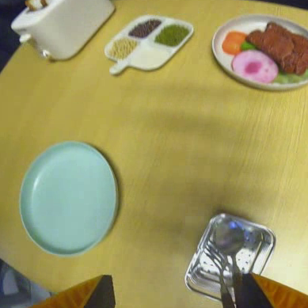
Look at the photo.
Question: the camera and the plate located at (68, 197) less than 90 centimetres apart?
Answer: Yes.

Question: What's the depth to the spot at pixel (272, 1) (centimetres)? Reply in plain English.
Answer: The camera sees the spot at pixel (272, 1) at a depth of 47.2 centimetres.

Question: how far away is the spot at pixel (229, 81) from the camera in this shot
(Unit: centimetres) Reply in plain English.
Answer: Measured from the camera, the spot at pixel (229, 81) is 40.9 centimetres away.

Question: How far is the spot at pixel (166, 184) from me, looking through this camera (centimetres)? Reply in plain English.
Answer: Along the camera's viewing axis, the spot at pixel (166, 184) is 37.8 centimetres out.

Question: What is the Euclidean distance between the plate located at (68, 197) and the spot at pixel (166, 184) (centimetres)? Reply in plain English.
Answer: Measured in 3D, the distance from the plate located at (68, 197) to the spot at pixel (166, 184) is 17.0 centimetres.

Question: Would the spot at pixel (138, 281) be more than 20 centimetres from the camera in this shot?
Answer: Yes.

